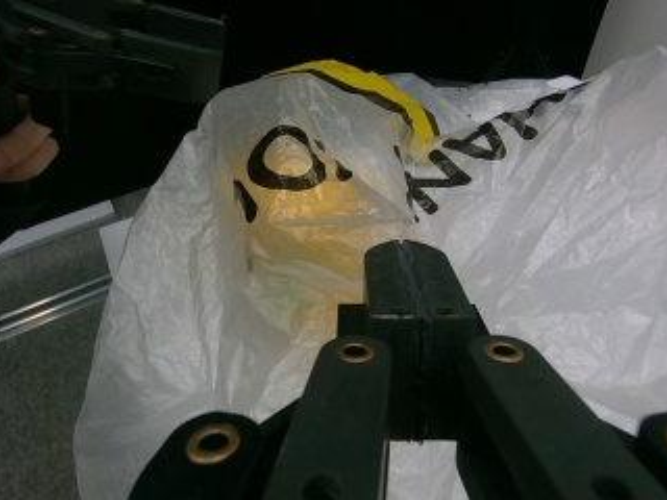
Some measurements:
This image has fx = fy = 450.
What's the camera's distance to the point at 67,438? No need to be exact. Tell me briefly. The point at 67,438 has a depth from the camera of 94 cm.
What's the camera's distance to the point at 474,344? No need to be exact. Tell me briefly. The point at 474,344 has a depth from the camera of 7 cm.
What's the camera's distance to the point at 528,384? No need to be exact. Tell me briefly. The point at 528,384 has a depth from the camera of 6 cm.
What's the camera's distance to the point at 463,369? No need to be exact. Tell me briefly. The point at 463,369 has a depth from the camera of 7 cm.
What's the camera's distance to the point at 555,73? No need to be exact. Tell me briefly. The point at 555,73 has a depth from the camera of 134 cm.
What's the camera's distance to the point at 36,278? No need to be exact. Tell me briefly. The point at 36,278 has a depth from the camera of 125 cm.
